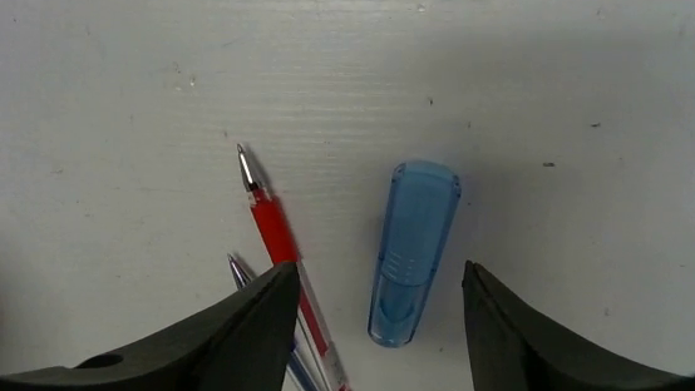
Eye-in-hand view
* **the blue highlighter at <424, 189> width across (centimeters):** 2.4
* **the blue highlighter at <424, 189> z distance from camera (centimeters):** 18.5
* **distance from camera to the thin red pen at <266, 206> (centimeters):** 19.8
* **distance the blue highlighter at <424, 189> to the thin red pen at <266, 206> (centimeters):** 6.5
